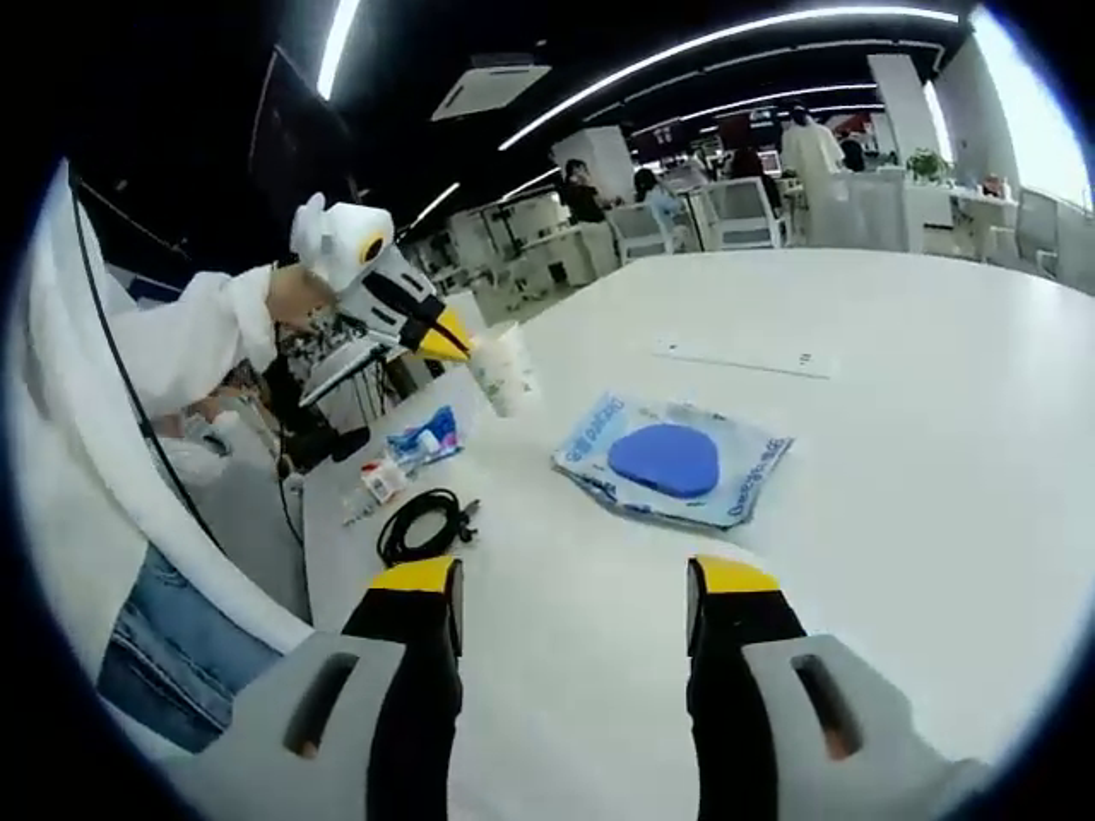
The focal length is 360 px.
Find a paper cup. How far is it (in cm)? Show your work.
Position in the image: (500, 363)
Edges: (489, 331), (516, 412)
Size in the image = √((516 − 489)² + (412 − 331)²) = 85 px
Real size ≈ 8.3 cm
Distance from the camera = focal length × real size ÷ size in the image = 360 × 8.3 ÷ 85 = 35.2 cm
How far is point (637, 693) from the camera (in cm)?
15.8
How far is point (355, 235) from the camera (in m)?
0.218
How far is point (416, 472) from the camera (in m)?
0.475
